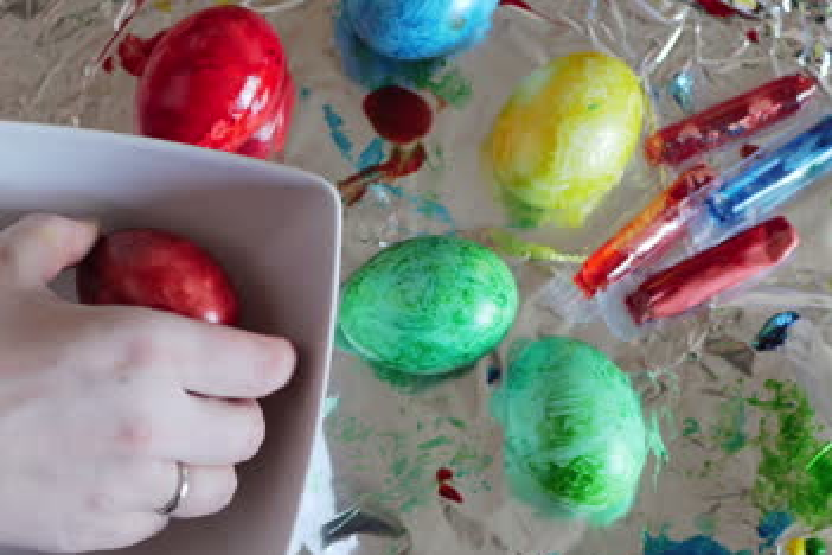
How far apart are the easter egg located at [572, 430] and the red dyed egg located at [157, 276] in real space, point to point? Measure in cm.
12.9
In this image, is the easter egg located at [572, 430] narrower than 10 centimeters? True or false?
true
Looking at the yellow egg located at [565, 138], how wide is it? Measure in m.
0.044
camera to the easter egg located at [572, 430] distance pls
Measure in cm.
49.5
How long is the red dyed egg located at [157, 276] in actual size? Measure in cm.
4.4
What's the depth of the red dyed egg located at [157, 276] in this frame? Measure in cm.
46.2
